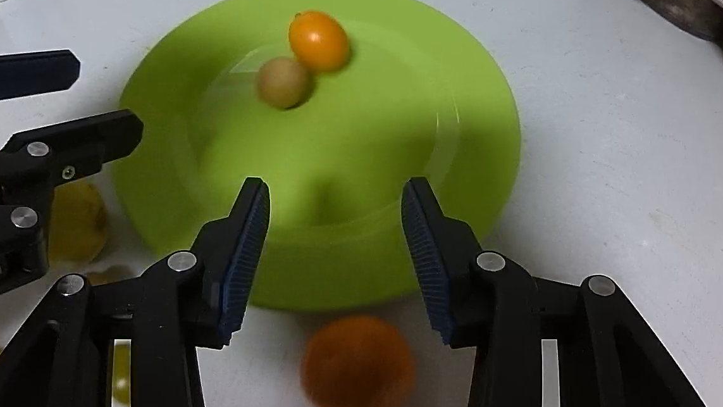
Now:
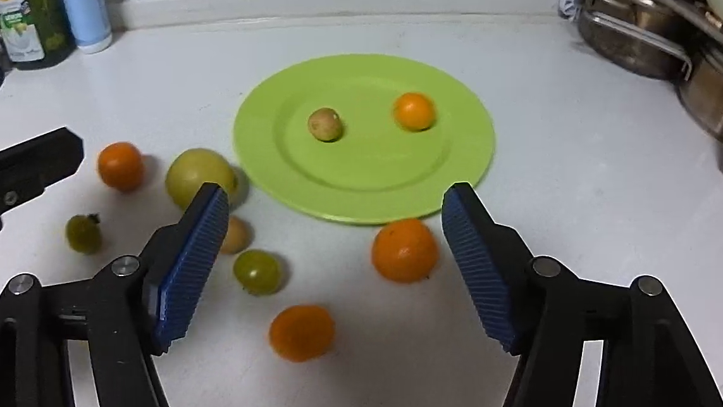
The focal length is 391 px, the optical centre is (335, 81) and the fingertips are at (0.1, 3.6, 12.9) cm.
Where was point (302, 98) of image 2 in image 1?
[250, 43]
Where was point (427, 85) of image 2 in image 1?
[418, 30]
